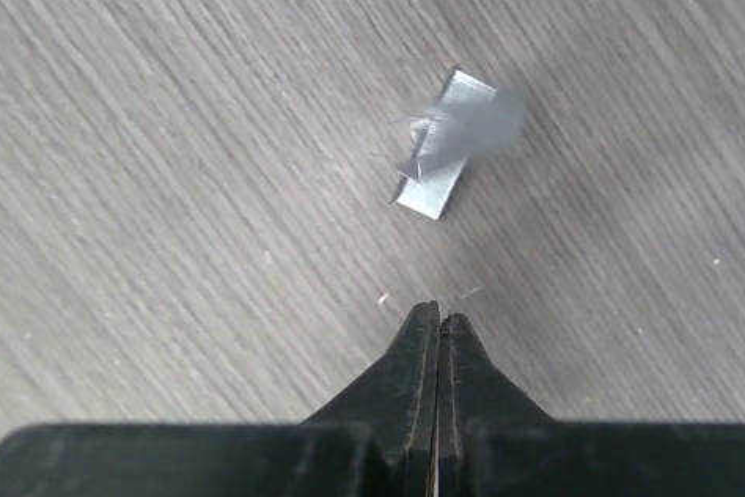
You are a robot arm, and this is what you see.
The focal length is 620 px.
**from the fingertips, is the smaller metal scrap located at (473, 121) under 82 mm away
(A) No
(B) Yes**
(B)

